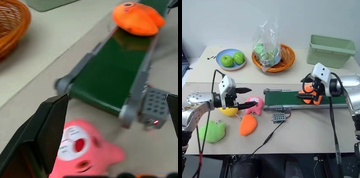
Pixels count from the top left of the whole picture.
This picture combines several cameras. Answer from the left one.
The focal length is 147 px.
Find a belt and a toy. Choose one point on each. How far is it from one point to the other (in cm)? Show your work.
Belt: at (114, 72), depth: about 22.8 cm
Toy: at (136, 18), depth: about 28.6 cm
Difference in the image plane: about 12.3 cm
Depth difference = 28.6 - 22.8 = 5.8 cm
Distance = sqrt(difference in the image plane^2 + depth difference^2) = sqrt(12.3^2 + 5.8^2) = 13.6 cm
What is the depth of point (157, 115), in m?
0.220
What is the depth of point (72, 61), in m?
0.336
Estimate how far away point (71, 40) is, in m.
0.393
